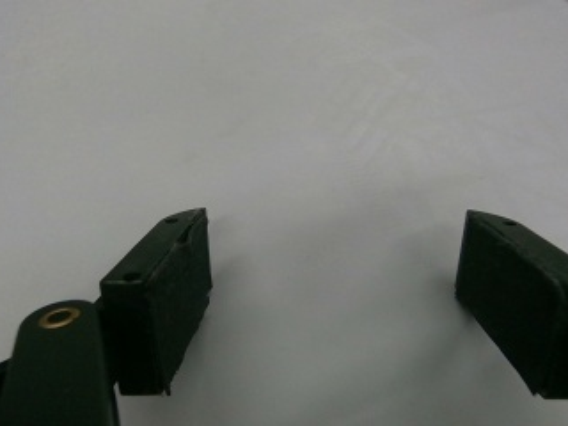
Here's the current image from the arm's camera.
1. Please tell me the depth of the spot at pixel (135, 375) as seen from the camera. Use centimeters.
6.8 centimeters
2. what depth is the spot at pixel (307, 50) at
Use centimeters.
16.2 centimeters
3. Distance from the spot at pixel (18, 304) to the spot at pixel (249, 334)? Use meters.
0.069 meters
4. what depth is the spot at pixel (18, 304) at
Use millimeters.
115 millimeters
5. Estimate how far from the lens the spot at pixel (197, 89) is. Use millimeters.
154 millimeters
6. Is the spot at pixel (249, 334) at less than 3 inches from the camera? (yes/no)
no
